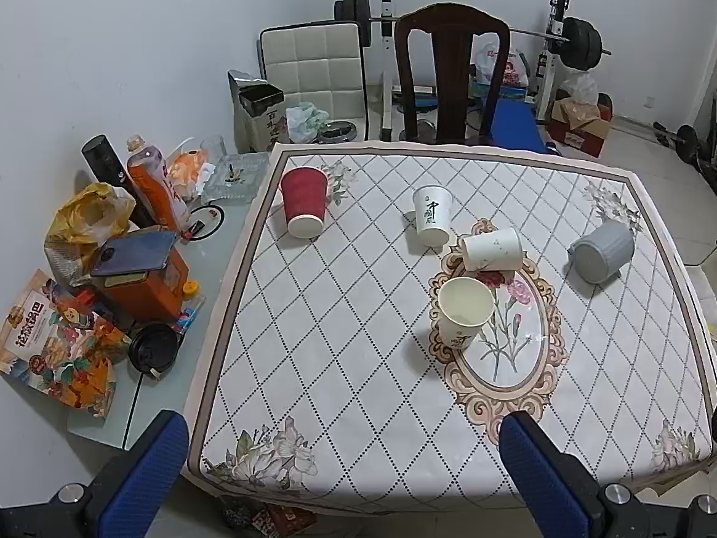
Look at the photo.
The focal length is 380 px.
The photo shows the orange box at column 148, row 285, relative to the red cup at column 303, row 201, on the left.
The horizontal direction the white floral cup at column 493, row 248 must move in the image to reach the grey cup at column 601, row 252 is right.
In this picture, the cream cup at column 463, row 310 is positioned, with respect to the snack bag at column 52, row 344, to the right.
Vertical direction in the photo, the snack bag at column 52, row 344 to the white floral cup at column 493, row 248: up.
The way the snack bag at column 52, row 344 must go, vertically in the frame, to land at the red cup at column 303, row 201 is up.
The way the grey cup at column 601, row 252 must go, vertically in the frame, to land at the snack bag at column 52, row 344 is down.
